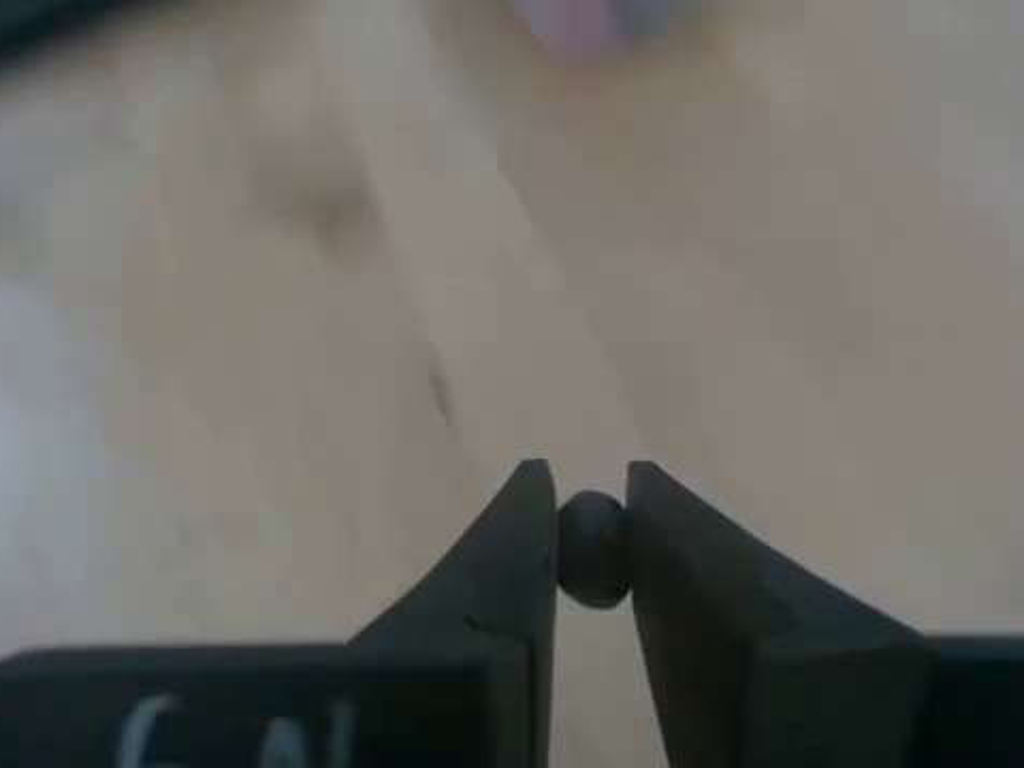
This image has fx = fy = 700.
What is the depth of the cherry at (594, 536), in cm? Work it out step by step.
True size ≈ 1.7 cm
Opposite edges: (594, 491), (594, 609)
Apparent size = 609 - 491 = 118 px
Depth = focal length × true size / apparent size = 700 × 1.7 / 118 = 10.1 cm
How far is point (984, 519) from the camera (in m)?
0.168
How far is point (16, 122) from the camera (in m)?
0.333
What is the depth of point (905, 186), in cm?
21.4
